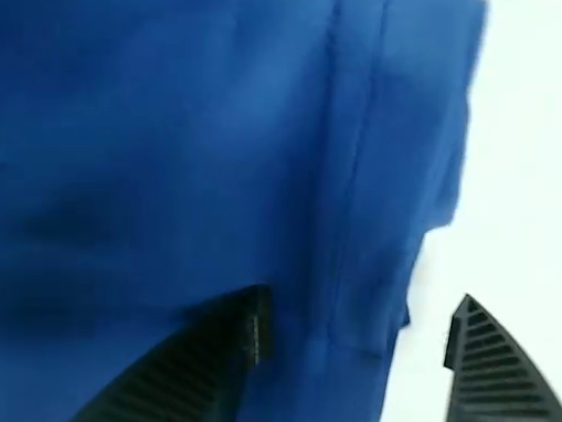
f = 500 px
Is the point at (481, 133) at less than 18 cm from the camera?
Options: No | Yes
Yes
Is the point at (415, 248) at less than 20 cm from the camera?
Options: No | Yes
Yes
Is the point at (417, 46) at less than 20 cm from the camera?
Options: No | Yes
Yes
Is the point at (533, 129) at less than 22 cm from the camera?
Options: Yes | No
Yes
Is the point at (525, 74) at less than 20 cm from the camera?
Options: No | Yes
Yes
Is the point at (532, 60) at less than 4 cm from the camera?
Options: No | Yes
No
